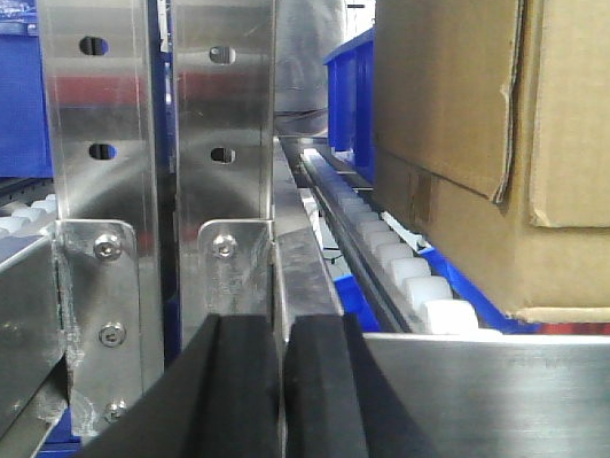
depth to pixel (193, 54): 26.0 cm
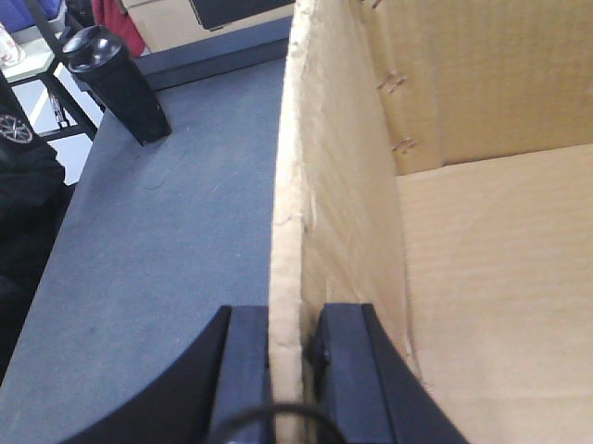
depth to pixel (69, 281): 67.1 cm
